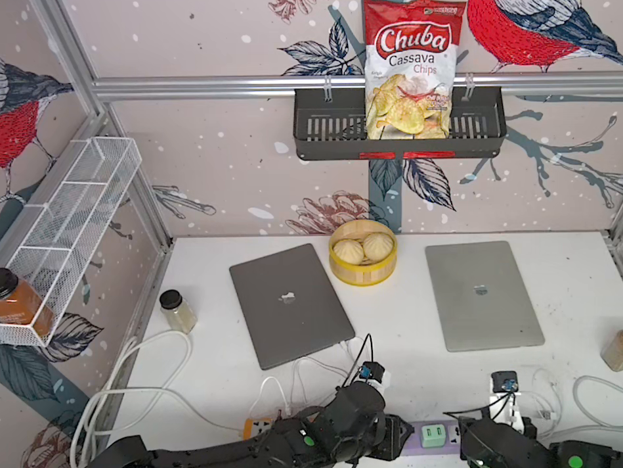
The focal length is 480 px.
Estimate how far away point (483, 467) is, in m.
0.59
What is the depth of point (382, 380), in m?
0.78
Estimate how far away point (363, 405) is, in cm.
64.2
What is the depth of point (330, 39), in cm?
91.7
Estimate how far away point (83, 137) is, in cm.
91.5
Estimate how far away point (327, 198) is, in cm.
120.3
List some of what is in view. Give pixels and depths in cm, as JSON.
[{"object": "Chuba cassava chips bag", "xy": [410, 45], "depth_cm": 86.6}, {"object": "yellow bamboo steamer basket", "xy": [363, 252], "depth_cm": 113.1}, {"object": "silver laptop on right", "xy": [482, 298], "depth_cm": 109.1}, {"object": "dark grey laptop on left", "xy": [291, 310], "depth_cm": 108.0}, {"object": "orange jar on shelf", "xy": [30, 296], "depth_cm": 64.7}]
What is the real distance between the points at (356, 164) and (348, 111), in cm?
18.9
